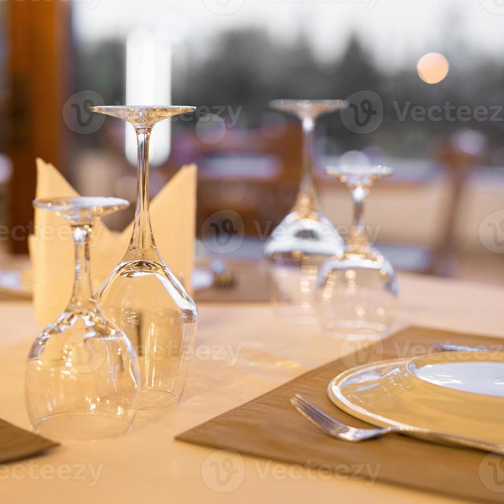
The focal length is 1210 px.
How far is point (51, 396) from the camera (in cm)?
90.4
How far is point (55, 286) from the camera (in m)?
1.123
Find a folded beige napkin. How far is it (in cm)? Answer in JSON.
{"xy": [105, 241], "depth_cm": 113.7}
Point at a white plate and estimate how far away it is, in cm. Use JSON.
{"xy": [25, 278], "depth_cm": 144.0}
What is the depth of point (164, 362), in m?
0.976
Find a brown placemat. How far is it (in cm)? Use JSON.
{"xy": [236, 294], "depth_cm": 139.5}
